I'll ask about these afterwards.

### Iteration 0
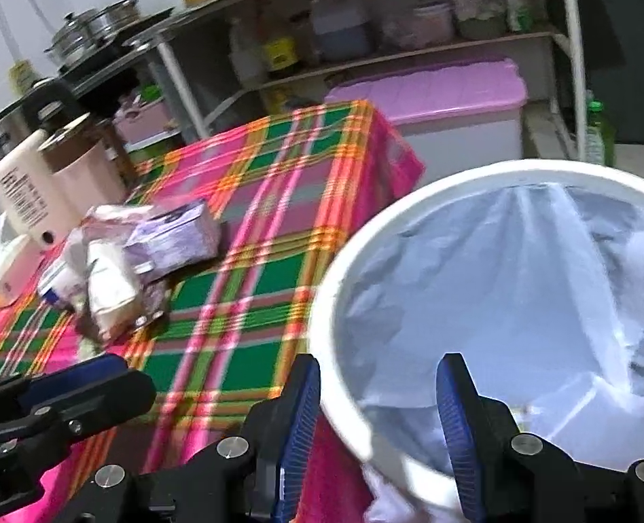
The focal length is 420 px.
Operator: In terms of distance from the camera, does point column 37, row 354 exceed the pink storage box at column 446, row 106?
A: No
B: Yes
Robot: A: No
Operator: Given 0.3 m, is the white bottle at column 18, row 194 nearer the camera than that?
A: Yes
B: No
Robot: B: No
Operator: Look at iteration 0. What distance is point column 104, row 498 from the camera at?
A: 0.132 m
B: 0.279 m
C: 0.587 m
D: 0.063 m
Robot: D: 0.063 m

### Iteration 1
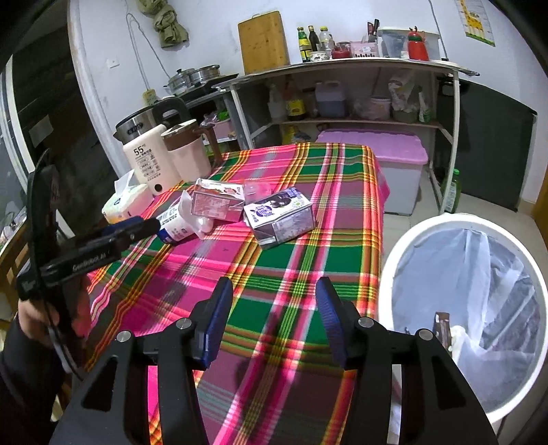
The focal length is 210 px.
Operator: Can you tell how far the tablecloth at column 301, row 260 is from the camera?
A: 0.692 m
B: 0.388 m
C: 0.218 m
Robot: C: 0.218 m
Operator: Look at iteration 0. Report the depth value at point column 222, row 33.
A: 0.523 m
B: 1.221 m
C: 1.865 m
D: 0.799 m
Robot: B: 1.221 m
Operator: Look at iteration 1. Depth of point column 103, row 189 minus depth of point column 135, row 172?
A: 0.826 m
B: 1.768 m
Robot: A: 0.826 m
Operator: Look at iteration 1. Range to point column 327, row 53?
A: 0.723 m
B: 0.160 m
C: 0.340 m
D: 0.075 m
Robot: A: 0.723 m
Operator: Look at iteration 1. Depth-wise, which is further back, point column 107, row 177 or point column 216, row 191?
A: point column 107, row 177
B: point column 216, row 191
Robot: A: point column 107, row 177
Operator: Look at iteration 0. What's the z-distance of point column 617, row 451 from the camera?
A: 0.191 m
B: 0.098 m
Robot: A: 0.191 m
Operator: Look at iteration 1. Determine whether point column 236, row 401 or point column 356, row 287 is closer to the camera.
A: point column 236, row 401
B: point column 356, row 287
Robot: A: point column 236, row 401
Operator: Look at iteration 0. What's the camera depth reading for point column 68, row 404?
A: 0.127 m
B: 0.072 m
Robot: A: 0.127 m
